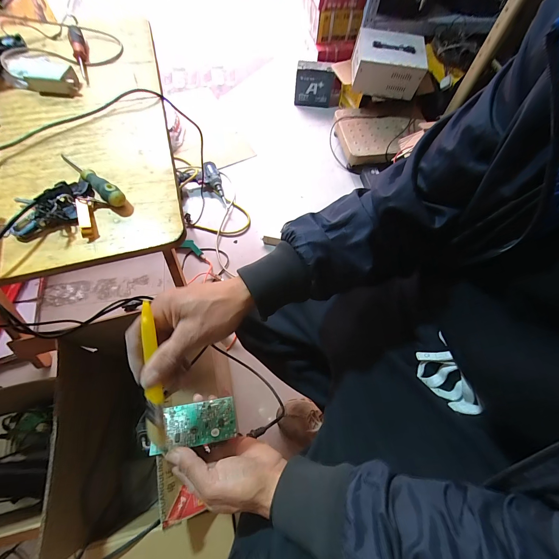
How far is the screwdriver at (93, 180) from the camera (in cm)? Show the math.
Edges: (61, 156), (124, 204)
Physical span across the line of sight ≈ 11.3 cm
Span in the image = √((124 − 61)² + (204 − 156)²) = 79 px
Focal length ≈ 270 px
Depth = focal length × physical span ÷ span in the image = 270 × 11.3 ÷ 79 = 38.6 cm
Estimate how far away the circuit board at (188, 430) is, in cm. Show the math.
Edges: (150, 441), (236, 422)
Physical span across the line of sight ≈ 11.1 cm
Span in the image = √((236 − 150)² + (441 − 422)²) = 88 px
Depth = focal length × physical span ÷ span in the image = 270 × 11.1 ÷ 88 = 34.1 cm
